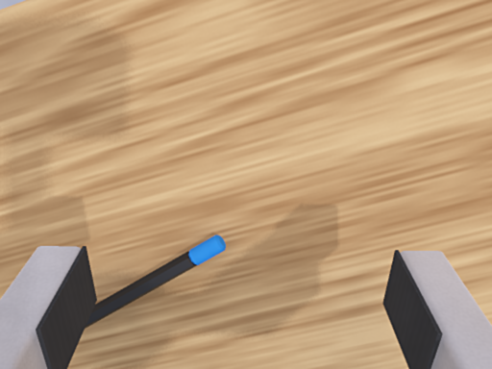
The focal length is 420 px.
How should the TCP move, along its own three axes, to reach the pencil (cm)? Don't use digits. three centimetres left; four centimetres down; four centimetres forward
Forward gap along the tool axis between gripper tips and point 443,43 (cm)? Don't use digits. six centimetres
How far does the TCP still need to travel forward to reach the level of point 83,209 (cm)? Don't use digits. six centimetres
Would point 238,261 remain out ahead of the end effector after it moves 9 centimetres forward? no
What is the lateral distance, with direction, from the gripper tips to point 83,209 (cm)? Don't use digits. seven centimetres left
